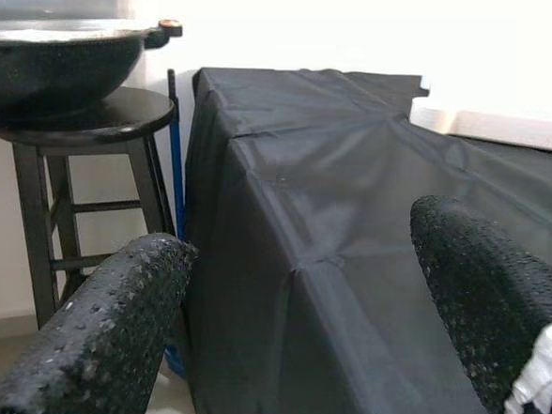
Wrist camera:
(1) Measure the straight-line distance from the spot at (20, 133) to the spot at (391, 38). Measure in inches. A rough figure will do. Say it as you would aloud.
Solution: Thirty-one inches
(2) Depth to the spot at (147, 84), please. Measure in inches. A rough figure will do. Say it as you would aloud.
Solution: Thirty-one inches
(3) Measure how far the spot at (539, 231) and the spot at (423, 261) are from each other. Measure in inches. A rough figure will do. Say it as you would aloud.
Solution: Eight inches
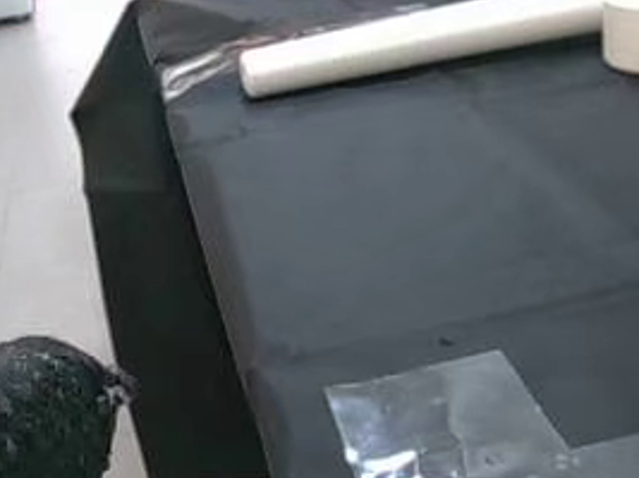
(4) Measure the straight-line distance from the spot at (534, 350) to the spot at (329, 22). Measure in inches. A rough figure will do. Say it as you would aloud.
Solution: Fourteen inches
(5) Depth to the spot at (326, 25), please. Measure in inches. A rough figure will do. Say it as you would aloud.
Solution: Twenty-four inches
(6) Measure how far the spot at (326, 25) and the spot at (388, 331) are from each other. Measure in inches. A rough figure will do. Say it as you would aloud.
Solution: Fourteen inches
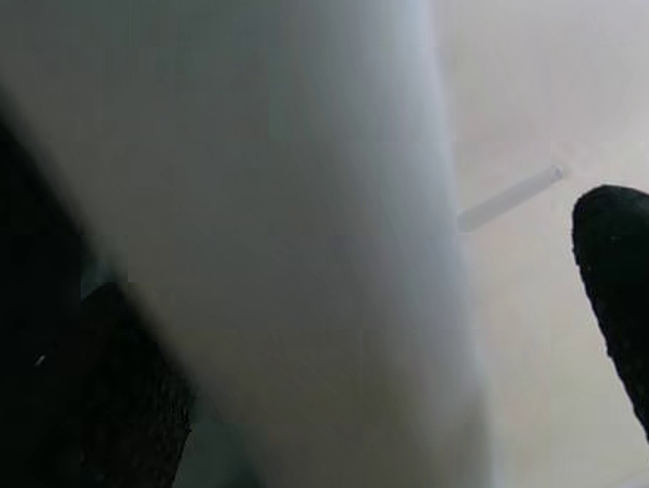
(7) Measure the straight-line distance from the spot at (639, 406) to the spot at (100, 324). Measure in inches. A rough figure will do. Say it as you would aloud.
Solution: Three inches
(8) Depth to the spot at (112, 379), please. Measure in inches. A rough figure will do. Say it as you would aloud.
Solution: Three inches
(9) Measure how far the spot at (112, 379) and the spot at (614, 210) are from each other. Measure in inches. A rough figure will do. Say it as you would aloud.
Solution: Three inches
